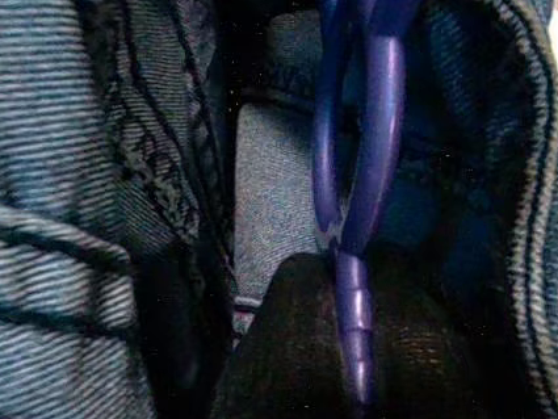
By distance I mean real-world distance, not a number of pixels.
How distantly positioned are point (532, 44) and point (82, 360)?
0.210 ft

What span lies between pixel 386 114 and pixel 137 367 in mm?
45

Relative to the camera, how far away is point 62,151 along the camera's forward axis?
0.206ft

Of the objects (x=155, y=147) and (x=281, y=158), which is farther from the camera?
(x=281, y=158)

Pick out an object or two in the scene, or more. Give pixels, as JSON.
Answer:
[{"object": "purple plastic hanger", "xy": [368, 141]}]

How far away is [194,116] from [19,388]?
6.3cm

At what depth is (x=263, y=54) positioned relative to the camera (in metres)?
0.130

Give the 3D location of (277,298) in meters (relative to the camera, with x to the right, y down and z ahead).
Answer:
(0.000, 0.013, 0.074)

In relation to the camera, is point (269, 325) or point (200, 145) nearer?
point (269, 325)

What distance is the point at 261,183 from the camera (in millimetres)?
131

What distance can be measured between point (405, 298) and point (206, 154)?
6.1cm

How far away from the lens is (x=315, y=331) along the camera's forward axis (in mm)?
66

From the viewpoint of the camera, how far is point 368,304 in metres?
0.070

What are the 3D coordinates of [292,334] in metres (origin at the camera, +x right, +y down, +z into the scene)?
(0.002, 0.016, 0.065)

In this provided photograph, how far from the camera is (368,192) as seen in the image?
0.070m

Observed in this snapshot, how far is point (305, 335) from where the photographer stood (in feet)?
0.214

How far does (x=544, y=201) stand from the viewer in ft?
0.195

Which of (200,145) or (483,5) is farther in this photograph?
(200,145)
